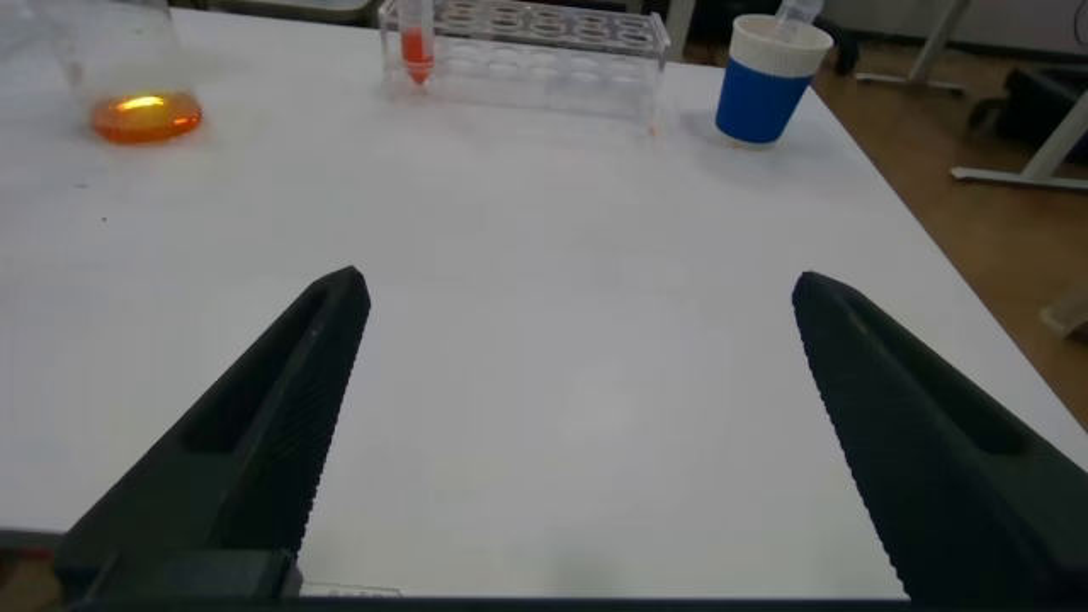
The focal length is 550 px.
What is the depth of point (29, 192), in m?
0.351
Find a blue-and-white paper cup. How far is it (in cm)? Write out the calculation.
Position in the image: (772, 68)
Endpoints: (754, 143), (780, 41)
Size in pixels = √((780 - 754)² + (143 - 41)²) = 105 px
Real size ≈ 8.5 cm
Depth = focal length × real size / size in pixels = 550 × 8.5 / 105 = 44.5 cm
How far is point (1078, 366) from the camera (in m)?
1.378
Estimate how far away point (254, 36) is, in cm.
56.6
